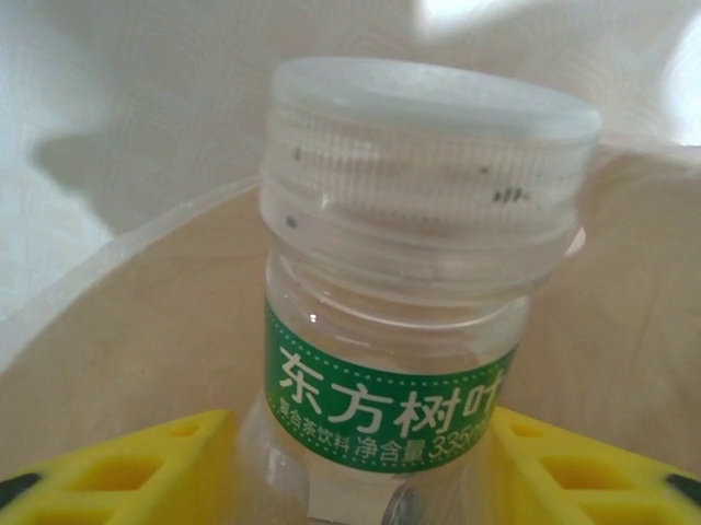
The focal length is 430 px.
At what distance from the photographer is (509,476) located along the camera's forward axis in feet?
0.234

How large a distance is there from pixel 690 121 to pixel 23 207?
1.323ft

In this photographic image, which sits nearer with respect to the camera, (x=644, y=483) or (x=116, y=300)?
(x=644, y=483)

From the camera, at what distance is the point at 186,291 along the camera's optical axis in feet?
0.577

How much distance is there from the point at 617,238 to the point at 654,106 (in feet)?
0.386

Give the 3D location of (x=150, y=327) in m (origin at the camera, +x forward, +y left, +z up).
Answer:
(0.170, 0.079, -0.024)

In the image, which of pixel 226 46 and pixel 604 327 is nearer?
pixel 604 327

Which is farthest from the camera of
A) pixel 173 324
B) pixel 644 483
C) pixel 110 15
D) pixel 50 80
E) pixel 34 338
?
pixel 50 80

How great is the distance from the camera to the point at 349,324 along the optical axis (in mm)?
65

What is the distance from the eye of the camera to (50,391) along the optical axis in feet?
0.487

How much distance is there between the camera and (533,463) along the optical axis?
6.7 cm

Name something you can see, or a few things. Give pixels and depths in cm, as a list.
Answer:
- green neck label [378, 407]: 6.5 cm

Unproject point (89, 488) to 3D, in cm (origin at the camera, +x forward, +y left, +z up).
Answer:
(6.5, 4.0, -3.4)

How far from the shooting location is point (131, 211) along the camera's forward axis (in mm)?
282

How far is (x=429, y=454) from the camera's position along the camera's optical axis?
70mm

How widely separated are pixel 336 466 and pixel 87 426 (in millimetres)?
132

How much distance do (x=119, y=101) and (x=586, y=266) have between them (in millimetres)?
240

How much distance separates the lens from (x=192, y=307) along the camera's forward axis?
7.04 inches
